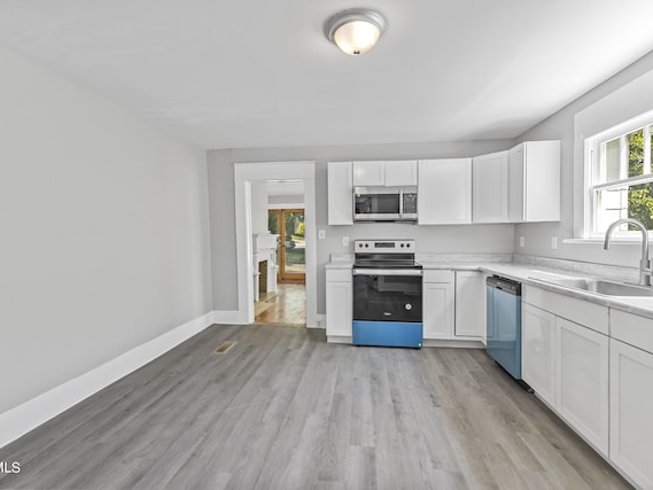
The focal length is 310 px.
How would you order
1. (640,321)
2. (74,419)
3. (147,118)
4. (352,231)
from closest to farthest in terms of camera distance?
1. (640,321)
2. (74,419)
3. (147,118)
4. (352,231)

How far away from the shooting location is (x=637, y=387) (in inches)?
54.6

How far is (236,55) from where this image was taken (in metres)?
1.96

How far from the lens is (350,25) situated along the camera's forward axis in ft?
5.28

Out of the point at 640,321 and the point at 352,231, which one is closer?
the point at 640,321

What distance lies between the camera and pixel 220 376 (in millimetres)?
2696

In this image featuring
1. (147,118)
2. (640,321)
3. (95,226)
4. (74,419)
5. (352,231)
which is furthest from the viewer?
(352,231)

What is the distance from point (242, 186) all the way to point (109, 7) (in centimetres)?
258

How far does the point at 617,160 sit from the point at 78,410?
4396mm

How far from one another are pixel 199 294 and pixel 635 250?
13.7ft

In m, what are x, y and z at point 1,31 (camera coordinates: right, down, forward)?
(-1.78, -1.17, 1.71)

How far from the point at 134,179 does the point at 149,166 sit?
0.87 feet

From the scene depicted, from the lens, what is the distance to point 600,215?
99.9 inches

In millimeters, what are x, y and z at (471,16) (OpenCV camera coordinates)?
(747, -1178, 1600)

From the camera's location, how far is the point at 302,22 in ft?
5.47

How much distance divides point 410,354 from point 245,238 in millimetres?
2462

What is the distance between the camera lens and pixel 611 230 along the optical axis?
1.92 metres

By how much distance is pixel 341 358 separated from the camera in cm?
307

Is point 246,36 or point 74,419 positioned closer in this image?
point 246,36

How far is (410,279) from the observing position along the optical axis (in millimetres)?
3273

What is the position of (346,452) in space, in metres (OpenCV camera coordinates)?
(0.11, 1.17, 1.75)

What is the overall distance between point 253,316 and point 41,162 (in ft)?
9.22
